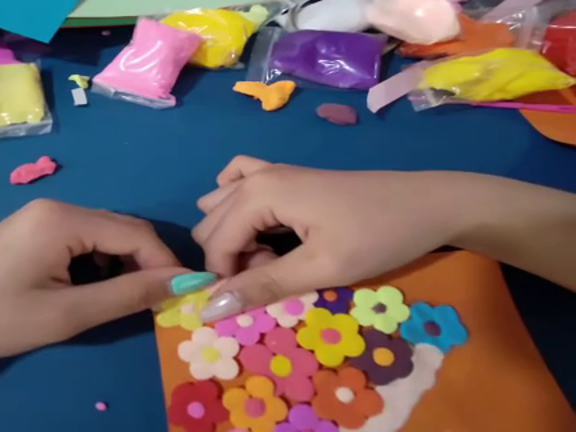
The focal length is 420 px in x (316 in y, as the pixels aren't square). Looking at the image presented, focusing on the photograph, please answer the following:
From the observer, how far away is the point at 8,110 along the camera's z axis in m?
0.221

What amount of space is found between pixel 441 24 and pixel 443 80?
0.049 metres

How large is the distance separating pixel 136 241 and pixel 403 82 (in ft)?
0.686

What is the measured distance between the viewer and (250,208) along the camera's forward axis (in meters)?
0.171

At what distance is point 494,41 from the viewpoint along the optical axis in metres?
0.280

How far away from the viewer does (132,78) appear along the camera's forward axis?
0.768ft

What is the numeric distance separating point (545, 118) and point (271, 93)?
0.513ft

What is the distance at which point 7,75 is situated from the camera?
0.229 metres

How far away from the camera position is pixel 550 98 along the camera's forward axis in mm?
287

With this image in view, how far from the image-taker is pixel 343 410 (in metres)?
0.191

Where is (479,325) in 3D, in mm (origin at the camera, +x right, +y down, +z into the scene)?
(72, 54, 210)

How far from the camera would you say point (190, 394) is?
0.592ft

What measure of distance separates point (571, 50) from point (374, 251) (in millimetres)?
243

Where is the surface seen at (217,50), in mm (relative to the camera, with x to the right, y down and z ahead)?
(-44, -143, 254)

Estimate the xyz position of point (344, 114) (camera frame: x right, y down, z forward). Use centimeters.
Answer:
(3.3, -8.0, 25.6)

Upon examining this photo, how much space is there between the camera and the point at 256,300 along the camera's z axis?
0.575 ft
